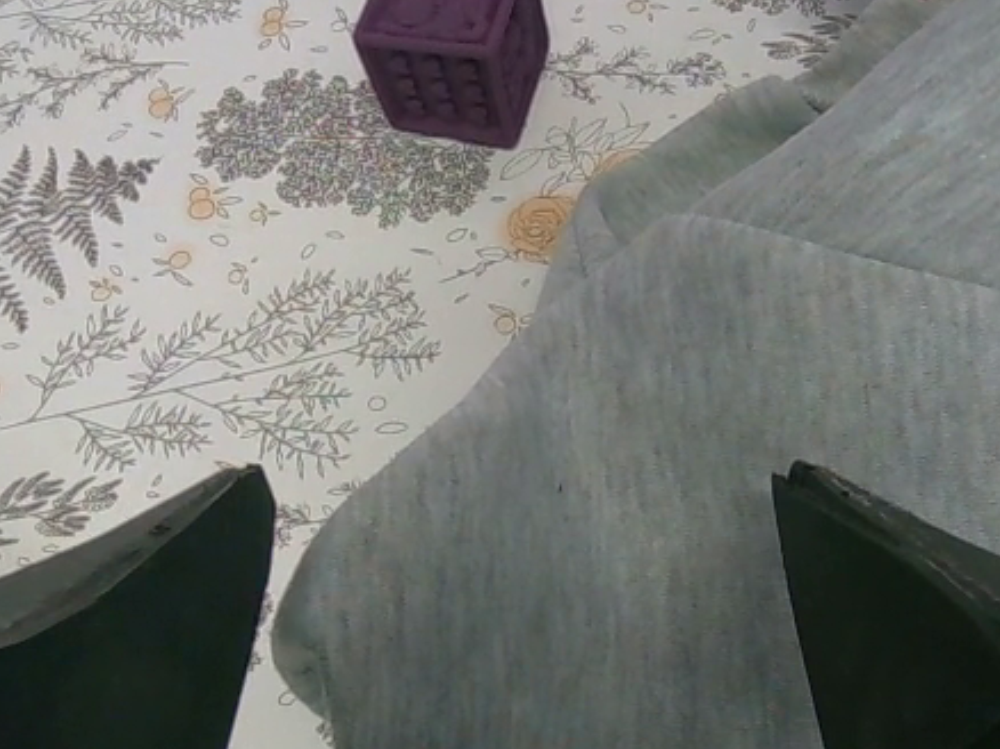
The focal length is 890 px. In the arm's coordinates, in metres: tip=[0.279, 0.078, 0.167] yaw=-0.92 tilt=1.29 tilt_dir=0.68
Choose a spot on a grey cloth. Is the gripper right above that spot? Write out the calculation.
Grey cloth: pixel (973, 298)
Spot straight below the gripper: (535, 515)
Offset right in the image ≈ 0.078 m
Offset up in the image ≈ 0.032 m
Image right, in the arm's axes = (cos(yaw), sin(yaw)) = (cos(-0.92), sin(-0.92)) = (0.606, -0.796)
Image up, in the arm's axes = (-sin(yaw), cos(yaw)) = (0.796, 0.606)
Move = offset right × image right + offset up × image up = 0.078 × (0.606, -0.796) + 0.032 × (0.796, 0.606) = (0.073, -0.043) m
Target = tip + move = (0.279, 0.078) + (0.073, -0.043) = (0.352, 0.035) m
Distance to move = √(0.073² + (-0.043)²) = 0.085 m
Lined up (within 0.02 m)? 0.085 ≥ 0.02, so no
